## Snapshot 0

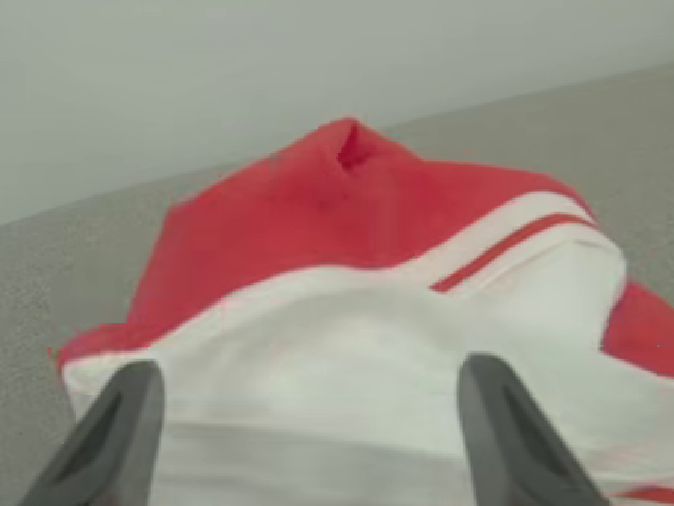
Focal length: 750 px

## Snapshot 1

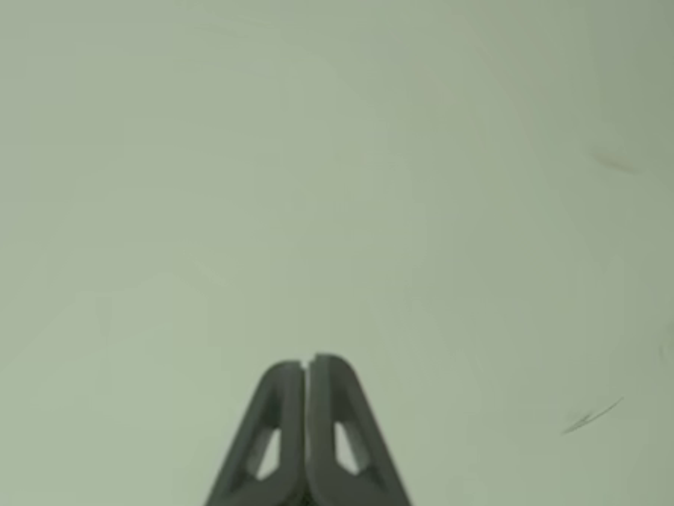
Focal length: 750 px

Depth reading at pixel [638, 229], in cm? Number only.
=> 60.8
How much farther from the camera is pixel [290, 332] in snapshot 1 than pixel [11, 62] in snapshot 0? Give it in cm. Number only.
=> 11.4
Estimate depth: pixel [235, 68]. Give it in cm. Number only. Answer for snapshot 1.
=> 49.7
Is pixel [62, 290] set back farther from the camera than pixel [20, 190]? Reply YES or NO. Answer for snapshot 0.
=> NO.
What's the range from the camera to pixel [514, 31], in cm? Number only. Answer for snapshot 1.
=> 53.0
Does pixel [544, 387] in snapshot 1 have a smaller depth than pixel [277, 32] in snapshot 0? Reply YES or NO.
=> NO.
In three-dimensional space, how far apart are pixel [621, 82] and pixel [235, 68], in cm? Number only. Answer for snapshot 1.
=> 26.6
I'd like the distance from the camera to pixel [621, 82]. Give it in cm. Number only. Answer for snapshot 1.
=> 56.2
